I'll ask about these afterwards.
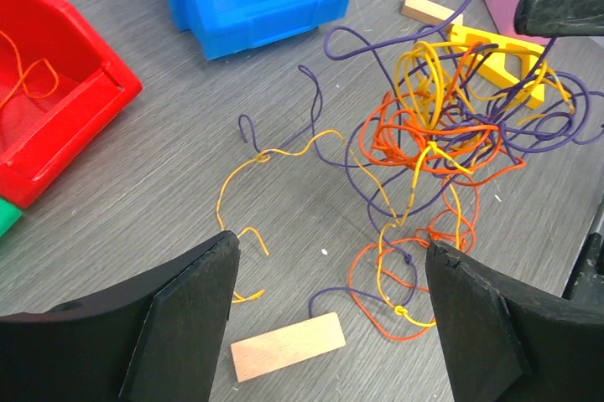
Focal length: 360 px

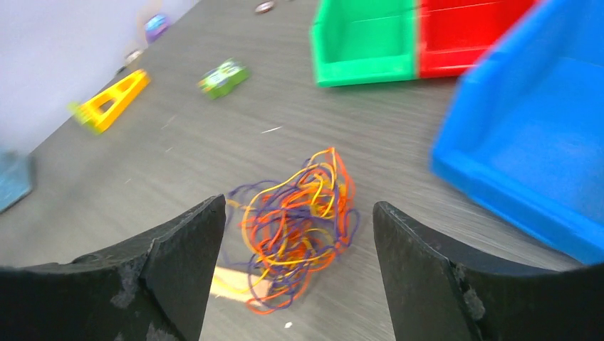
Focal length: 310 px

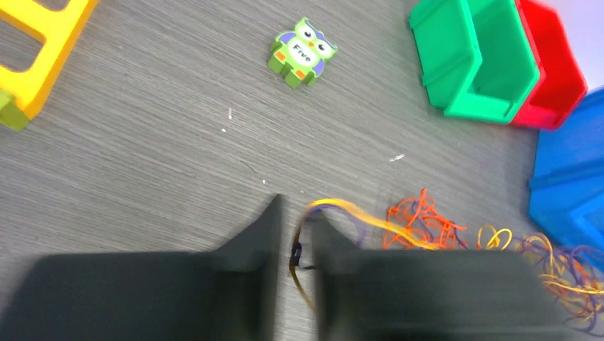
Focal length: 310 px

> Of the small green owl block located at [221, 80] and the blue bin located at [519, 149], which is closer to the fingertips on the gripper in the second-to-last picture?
blue bin
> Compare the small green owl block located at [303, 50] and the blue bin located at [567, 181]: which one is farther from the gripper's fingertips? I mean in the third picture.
blue bin
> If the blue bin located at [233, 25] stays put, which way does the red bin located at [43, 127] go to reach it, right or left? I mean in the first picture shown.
right
